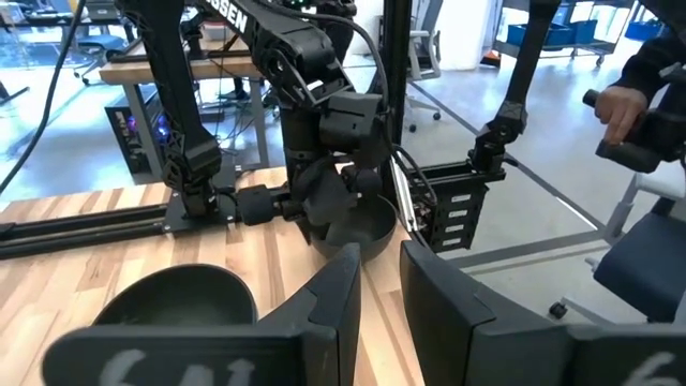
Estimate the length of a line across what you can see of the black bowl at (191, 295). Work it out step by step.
Physical span ≈ 12.9 cm
Opposite edges: (119, 294), (251, 294)
Apparent span = 251 − 119 = 132 px
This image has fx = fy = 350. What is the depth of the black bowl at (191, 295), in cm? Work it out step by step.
Depth = focal length × physical span / apparent span = 350 × 12.9 / 132 = 34.2 cm
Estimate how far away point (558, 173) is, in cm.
246.9
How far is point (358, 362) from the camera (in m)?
0.43
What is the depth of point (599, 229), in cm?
195.2
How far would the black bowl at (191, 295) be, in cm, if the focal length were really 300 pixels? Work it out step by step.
Depth = focal length × physical span / apparent span = 300 × 12.9 / 132 = 29.3 cm
